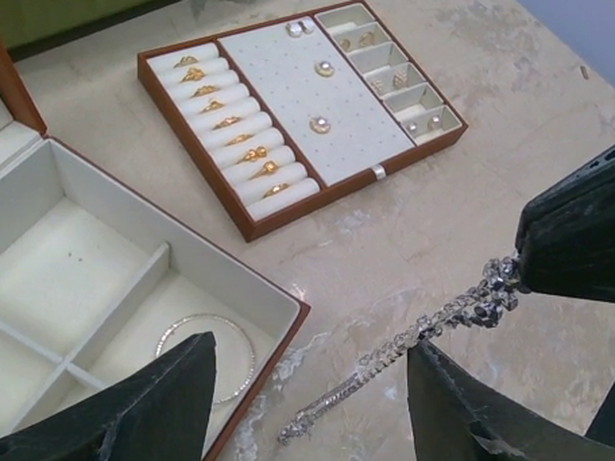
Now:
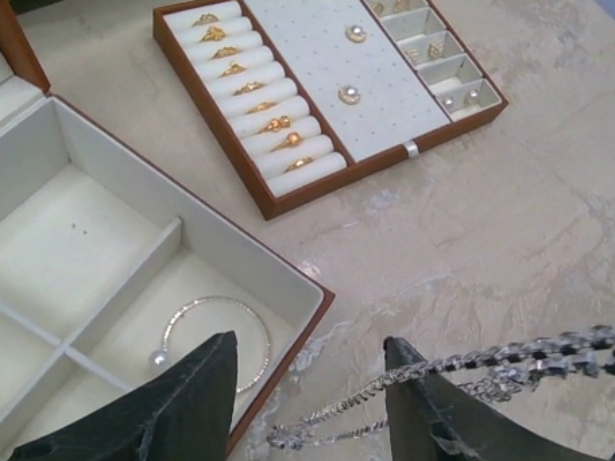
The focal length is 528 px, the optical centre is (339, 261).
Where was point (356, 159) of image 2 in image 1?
[328, 183]
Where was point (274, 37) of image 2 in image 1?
[249, 74]
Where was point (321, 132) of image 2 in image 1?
[295, 160]
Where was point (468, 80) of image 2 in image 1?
[431, 106]
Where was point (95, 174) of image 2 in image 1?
[88, 206]
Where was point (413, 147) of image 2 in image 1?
[380, 170]
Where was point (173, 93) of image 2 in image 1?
[157, 129]
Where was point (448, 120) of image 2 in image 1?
[412, 144]
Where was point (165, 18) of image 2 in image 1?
[148, 61]
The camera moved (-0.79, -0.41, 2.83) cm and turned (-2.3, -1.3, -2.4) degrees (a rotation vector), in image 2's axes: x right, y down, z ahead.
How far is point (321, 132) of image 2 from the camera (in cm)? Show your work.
In image 1: (295, 160)
Lens distortion: small
Corrected for the turn = (295, 160) rotated by (2.3, 1.3, 2.4) degrees = (311, 137)
Parallax in x = 311 - 321 = -10 px
Pixels from centre = 311 - 339 = -28 px
Depth = (focal length × move right - pixels from centre × move ahead) / parallax = (528 × (-0.79) - (-28) × 2.83) / (-10) = (-417.12 - (-79.24)) / (-10) = -337.88 / (-10) = 33.8 cm
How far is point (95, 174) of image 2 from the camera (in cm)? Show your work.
In image 1: (88, 206)
Lens distortion: small
Corrected for the turn = (88, 206) rotated by (2.3, 1.3, 2.4) degrees = (104, 175)
Parallax in x = 104 - 95 = 9 px, too small to triangulate
Estimated depth ≈ 29.1 cm
